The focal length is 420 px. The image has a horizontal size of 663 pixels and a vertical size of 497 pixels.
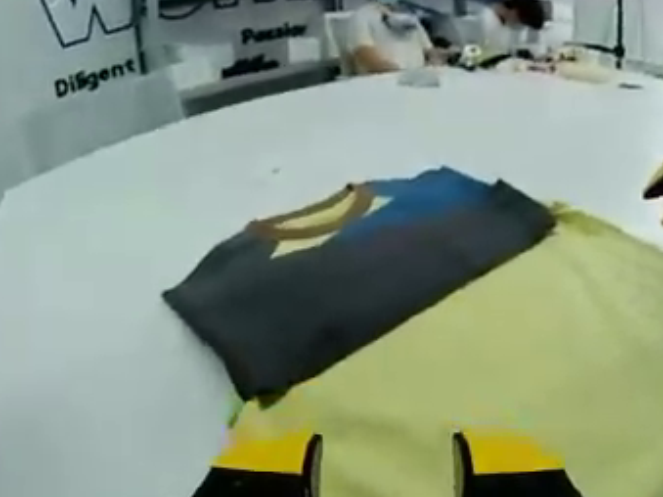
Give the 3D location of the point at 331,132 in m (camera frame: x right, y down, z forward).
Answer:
(-0.003, -0.197, 0.687)

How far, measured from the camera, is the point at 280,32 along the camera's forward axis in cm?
272.8

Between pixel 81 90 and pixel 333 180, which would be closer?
pixel 333 180

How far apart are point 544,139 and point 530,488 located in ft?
2.04

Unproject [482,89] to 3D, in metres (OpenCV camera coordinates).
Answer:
(0.374, -0.410, 0.953)

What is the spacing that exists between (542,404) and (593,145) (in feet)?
1.71

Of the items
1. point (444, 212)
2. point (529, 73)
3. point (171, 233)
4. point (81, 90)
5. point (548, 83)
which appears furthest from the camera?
point (81, 90)

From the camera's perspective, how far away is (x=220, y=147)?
69.6 cm

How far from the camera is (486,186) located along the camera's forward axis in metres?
0.41

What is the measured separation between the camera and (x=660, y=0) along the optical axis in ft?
11.08

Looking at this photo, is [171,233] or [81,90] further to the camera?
[81,90]

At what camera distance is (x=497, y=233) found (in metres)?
0.34

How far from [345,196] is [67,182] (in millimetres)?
605

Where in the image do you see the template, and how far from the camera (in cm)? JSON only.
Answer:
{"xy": [574, 370], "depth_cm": 20.6}

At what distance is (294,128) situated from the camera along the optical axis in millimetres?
749

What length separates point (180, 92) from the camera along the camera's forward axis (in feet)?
6.25

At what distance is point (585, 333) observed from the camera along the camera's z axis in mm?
228

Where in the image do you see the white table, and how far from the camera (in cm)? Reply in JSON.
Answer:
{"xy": [85, 370], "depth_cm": 25.9}

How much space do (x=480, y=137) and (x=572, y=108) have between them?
36.4 centimetres
